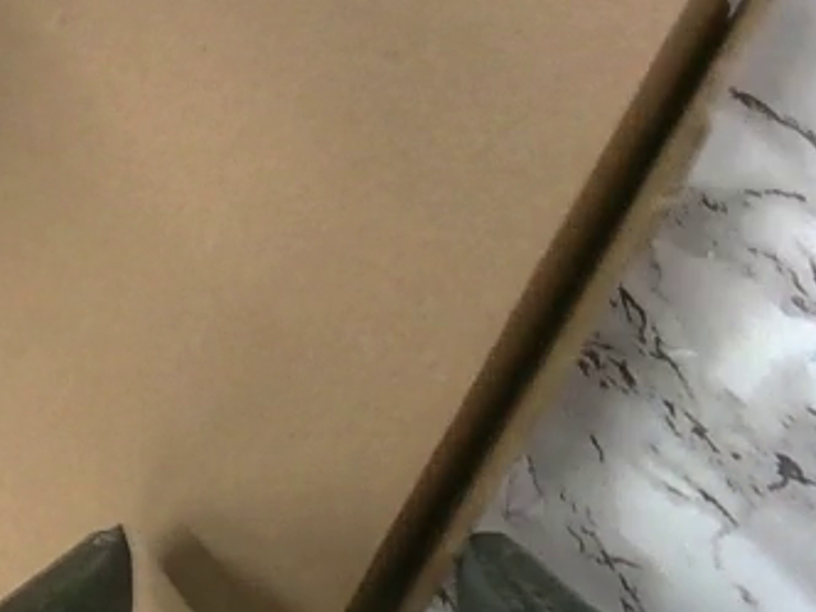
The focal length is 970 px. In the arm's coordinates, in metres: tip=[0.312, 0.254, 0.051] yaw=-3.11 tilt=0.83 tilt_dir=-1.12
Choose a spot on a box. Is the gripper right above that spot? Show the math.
Box: at (276, 143)
Going straight down, the gripper lands at: (294, 548)
Error right in the picture: about -0.001 m
Error up in the picture: about 0.060 m
Picture right, in the arm's axes = (cos(yaw), sin(yaw)) = (cos(-3.11), sin(-3.11)) = (-1.000, -0.032)
Picture up, in the arm's axes = (-sin(yaw), cos(yaw)) = (0.032, -1.000)
Move = error right * picture right + error up * picture up = -0.001 * (-1.000, -0.032) + 0.060 * (0.032, -1.000) = (0.003, -0.060) m
Goal = tip + move = (0.312, 0.254) + (0.003, -0.060) = (0.315, 0.194) m
Length of the move = sqrt(0.003^2 + (-0.060)^2) = 0.060 m
Lined up (within 0.02 m)? 0.060 >= 0.02, so no
